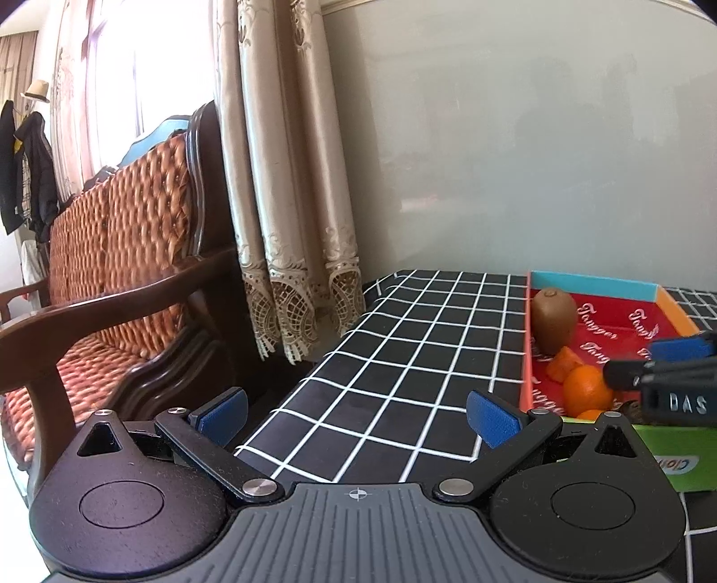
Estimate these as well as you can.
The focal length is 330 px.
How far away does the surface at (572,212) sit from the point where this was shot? Roughly 44.4 cm
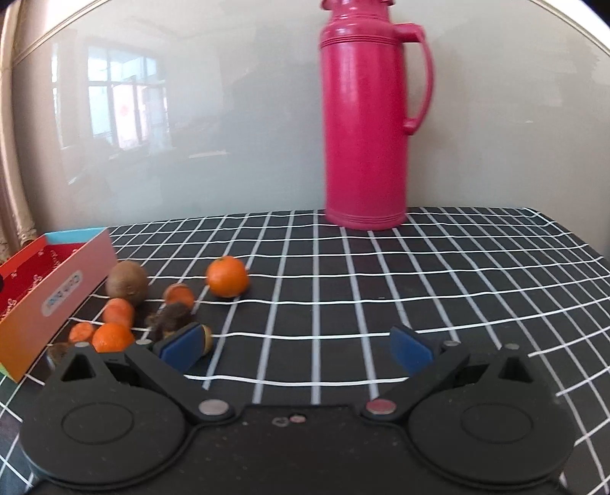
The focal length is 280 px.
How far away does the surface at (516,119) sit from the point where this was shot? Roughly 40.0 cm
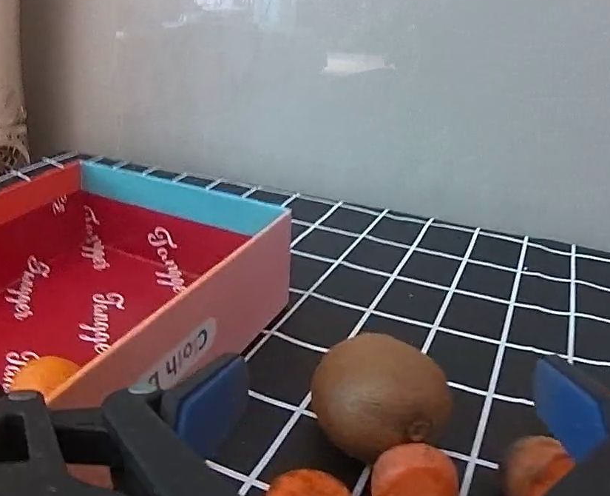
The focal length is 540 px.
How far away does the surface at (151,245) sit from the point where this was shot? Roughly 34.4 cm
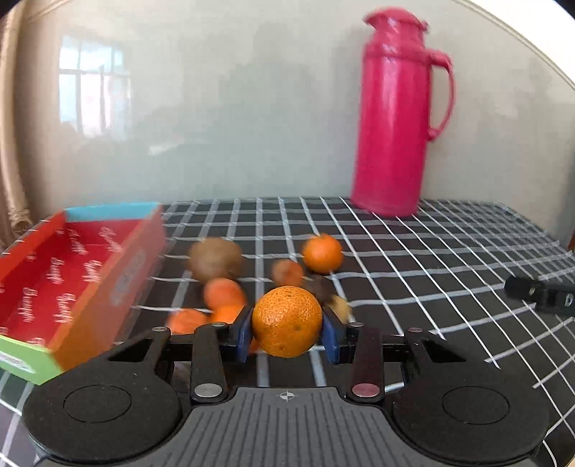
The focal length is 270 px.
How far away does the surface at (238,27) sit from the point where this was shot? Roughly 36.2 cm
